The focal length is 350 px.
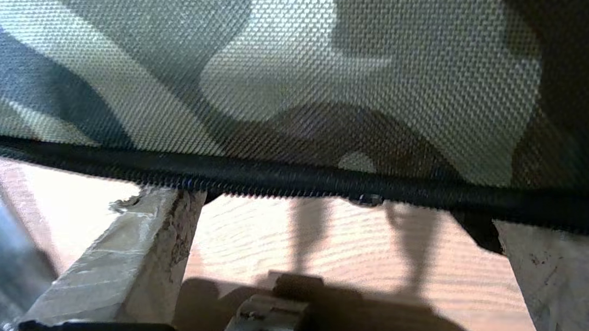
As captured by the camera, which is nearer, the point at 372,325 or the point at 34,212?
the point at 372,325

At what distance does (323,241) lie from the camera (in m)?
0.325

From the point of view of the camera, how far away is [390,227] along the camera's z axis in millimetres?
298

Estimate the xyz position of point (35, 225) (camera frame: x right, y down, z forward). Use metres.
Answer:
(-0.321, 0.075, 0.452)

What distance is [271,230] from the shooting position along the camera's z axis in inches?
13.37

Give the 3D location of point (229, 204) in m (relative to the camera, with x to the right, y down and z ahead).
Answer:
(-0.064, 0.038, 0.348)

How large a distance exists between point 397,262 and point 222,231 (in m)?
0.174

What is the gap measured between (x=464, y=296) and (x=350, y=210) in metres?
0.127

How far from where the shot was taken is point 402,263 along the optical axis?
306 mm

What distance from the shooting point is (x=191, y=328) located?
43.5 centimetres

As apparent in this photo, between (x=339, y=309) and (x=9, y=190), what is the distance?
0.407m

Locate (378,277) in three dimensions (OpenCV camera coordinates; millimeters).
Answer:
(78, 104, 320)

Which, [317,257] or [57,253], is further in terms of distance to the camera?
[57,253]

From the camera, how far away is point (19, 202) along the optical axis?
17.28 inches

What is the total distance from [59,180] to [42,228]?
0.285 feet

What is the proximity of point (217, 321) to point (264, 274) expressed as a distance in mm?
103

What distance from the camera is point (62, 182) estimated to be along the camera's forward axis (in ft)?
1.356

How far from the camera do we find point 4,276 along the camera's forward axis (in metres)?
0.467

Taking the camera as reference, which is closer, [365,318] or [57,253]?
[365,318]

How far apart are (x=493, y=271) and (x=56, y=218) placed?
1.578ft

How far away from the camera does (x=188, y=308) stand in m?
0.421
